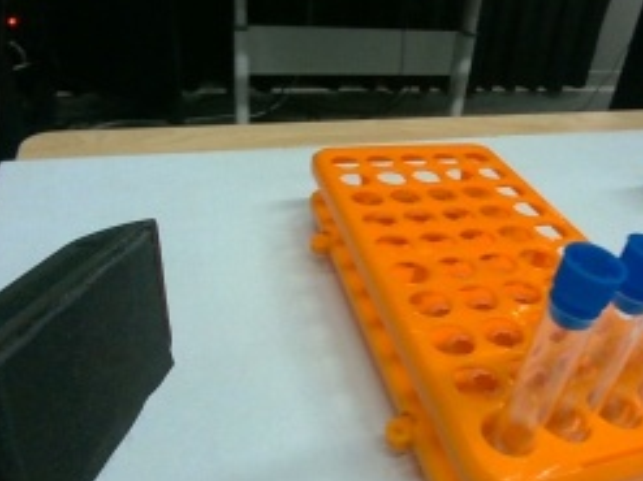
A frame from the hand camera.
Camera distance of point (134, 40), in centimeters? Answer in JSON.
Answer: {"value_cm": 169.4}
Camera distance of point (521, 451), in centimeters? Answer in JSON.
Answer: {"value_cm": 17.8}
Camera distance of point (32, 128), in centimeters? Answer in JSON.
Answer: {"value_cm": 168.4}
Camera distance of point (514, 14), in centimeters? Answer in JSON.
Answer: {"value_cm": 236.6}
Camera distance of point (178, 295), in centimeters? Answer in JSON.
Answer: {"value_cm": 31.0}
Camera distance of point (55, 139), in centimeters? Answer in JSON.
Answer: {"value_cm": 50.0}
